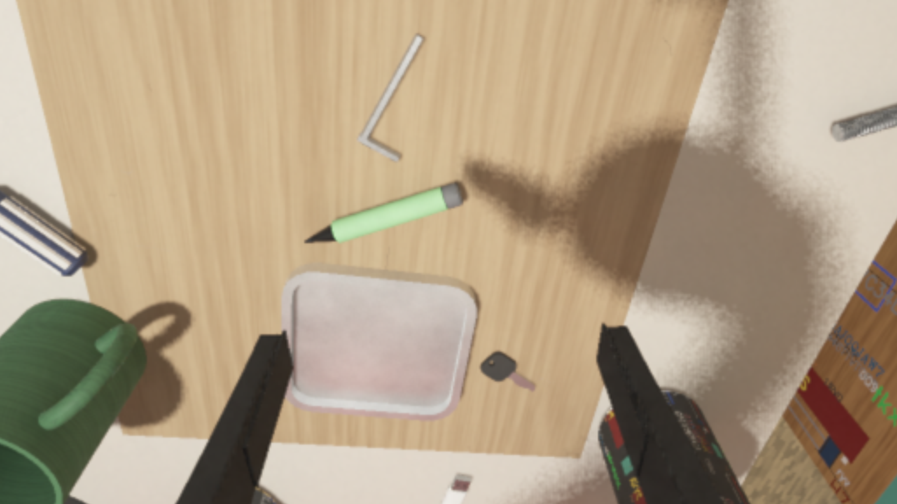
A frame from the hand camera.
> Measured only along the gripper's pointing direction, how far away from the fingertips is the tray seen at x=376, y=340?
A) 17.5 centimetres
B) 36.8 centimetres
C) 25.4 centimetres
A
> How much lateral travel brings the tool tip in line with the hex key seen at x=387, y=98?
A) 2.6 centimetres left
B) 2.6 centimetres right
A
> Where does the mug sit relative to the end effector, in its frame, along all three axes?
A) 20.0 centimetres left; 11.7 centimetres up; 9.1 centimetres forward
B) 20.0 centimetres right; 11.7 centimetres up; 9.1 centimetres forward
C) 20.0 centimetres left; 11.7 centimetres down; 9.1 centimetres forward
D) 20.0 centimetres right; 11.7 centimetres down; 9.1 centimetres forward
C
